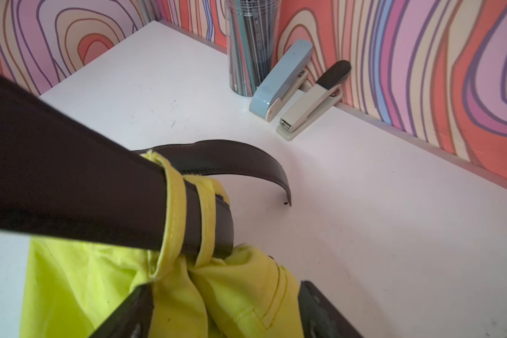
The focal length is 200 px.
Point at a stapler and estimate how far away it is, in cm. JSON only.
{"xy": [321, 97], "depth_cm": 34.0}
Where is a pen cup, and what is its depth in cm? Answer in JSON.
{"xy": [252, 11], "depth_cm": 28.9}
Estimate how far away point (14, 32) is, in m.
0.418
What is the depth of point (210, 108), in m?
0.403
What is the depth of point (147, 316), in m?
0.079
